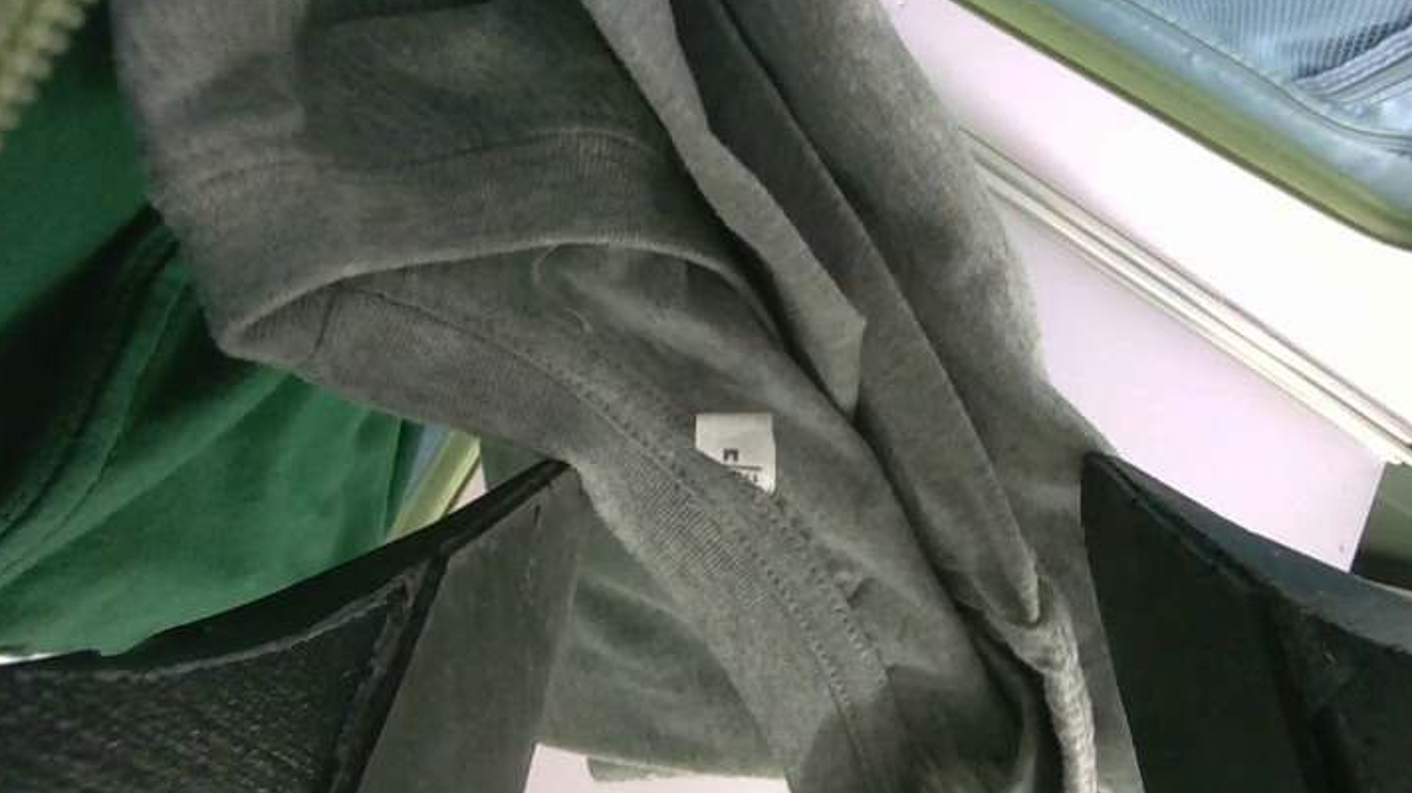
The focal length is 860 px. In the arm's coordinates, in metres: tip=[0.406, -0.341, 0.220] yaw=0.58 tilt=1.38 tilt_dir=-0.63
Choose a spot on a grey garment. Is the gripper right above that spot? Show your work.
Grey garment: at (560, 185)
Where the gripper would land: (156, 142)
Offset right in the picture: about 0.027 m
Offset up in the picture: about 0.010 m (measured parallel to the ground, though from here the point appears below the landing spot)
Picture right, in the arm's axes = (cos(yaw), sin(yaw)) = (cos(0.58), sin(0.58)) = (0.836, 0.548)
Picture up, in the arm's axes = (-sin(yaw), cos(yaw)) = (-0.548, 0.836)
Move = offset right * picture right + offset up * picture up = 0.027 * (0.836, 0.548) + 0.010 * (-0.548, 0.836) = (0.017, 0.023) m
Target = tip + move = (0.406, -0.341) + (0.017, 0.023) = (0.423, -0.318) m
Distance to move = sqrt(0.017^2 + 0.023^2) = 0.029 m
Lined up (within 0.02 m)? 0.029 >= 0.02, so no
